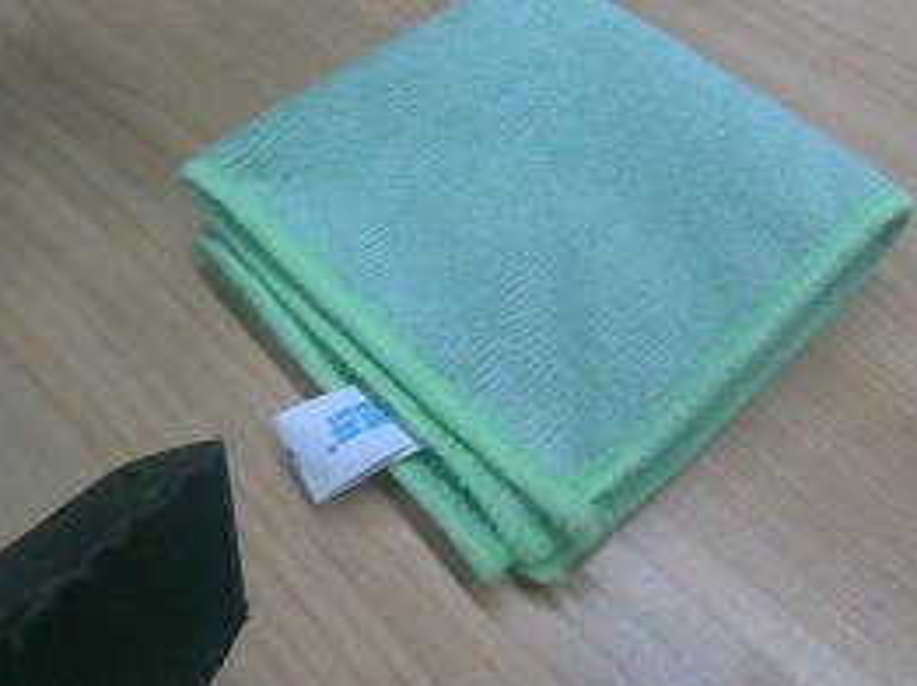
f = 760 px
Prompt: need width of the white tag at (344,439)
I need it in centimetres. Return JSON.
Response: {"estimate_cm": 2.0}

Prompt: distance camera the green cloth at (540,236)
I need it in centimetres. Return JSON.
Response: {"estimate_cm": 16.6}

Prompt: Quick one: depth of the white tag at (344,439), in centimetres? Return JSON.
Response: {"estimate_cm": 15.2}

